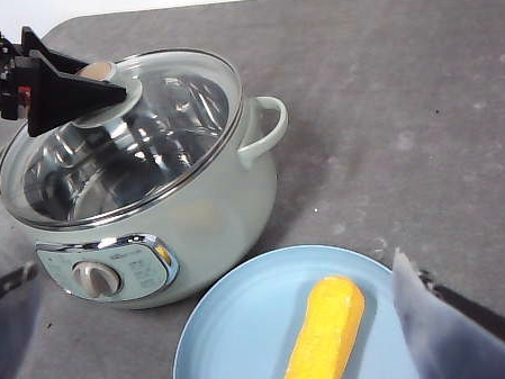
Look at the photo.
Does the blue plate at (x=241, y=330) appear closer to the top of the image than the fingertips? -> no
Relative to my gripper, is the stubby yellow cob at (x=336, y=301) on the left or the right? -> right
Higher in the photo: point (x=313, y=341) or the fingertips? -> the fingertips
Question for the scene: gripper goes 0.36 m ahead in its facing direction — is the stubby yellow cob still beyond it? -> no
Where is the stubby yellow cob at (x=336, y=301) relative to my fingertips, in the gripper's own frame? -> 0.087 m right, then 0.151 m down, then 0.205 m forward
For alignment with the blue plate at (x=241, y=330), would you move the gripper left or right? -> right
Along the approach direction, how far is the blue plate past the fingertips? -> about 0.239 m
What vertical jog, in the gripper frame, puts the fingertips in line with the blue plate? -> 0.202 m down
